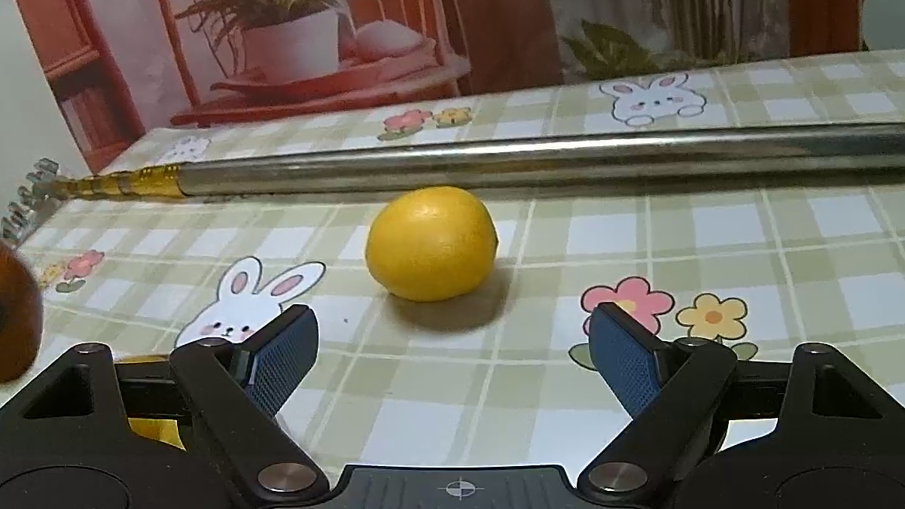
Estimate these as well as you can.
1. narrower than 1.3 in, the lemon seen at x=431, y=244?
no
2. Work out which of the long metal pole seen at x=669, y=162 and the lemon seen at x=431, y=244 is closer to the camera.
the lemon
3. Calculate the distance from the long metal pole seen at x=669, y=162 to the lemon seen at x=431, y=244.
5.5 in
